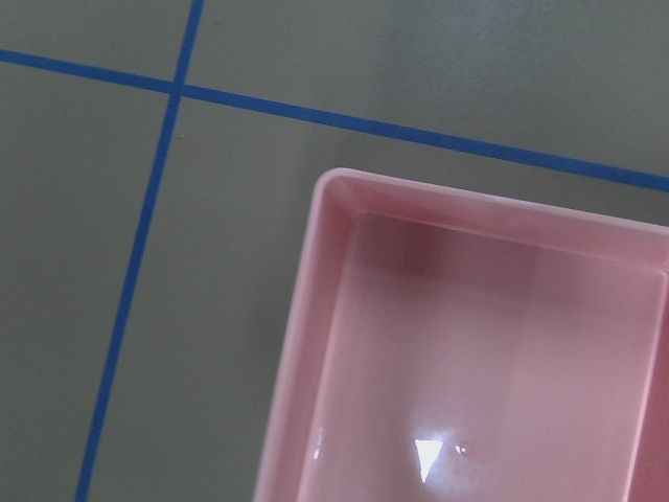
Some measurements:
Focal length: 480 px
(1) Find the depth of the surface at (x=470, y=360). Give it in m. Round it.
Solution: approximately 0.35 m
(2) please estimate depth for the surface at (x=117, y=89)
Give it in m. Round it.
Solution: approximately 0.40 m
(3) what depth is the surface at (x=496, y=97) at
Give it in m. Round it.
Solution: approximately 0.36 m
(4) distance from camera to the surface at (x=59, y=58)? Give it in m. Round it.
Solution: approximately 0.41 m
